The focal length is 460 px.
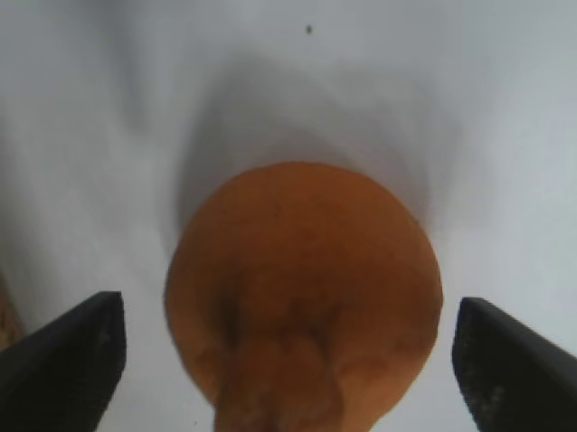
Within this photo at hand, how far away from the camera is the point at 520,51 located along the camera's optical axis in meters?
0.118

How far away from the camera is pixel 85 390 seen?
100mm

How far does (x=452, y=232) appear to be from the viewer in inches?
5.61

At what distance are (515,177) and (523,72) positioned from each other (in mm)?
30

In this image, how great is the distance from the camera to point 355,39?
124mm

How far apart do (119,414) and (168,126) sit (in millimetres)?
126

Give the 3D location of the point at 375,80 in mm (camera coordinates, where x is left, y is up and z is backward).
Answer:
(-25, 38, -129)

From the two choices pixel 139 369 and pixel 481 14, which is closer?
pixel 481 14

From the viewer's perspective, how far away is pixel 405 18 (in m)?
0.120

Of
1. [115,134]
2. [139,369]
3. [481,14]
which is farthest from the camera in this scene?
[139,369]

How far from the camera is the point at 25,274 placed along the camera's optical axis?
6.74 inches

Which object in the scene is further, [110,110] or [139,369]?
[139,369]

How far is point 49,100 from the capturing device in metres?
0.144

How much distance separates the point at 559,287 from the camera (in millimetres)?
144

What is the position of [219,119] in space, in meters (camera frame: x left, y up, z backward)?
(0.021, 0.029, -0.138)

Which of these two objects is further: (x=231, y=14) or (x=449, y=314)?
(x=449, y=314)

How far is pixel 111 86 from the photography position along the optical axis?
139 mm

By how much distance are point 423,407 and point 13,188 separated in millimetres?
166

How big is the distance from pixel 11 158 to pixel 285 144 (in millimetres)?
92

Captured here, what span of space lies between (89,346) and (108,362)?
1.2cm

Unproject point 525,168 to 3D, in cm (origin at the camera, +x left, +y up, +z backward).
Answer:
(-6.8, 1.4, -13.1)

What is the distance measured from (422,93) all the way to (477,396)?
0.080 m

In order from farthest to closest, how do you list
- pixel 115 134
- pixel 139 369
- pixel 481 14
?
pixel 139 369
pixel 115 134
pixel 481 14
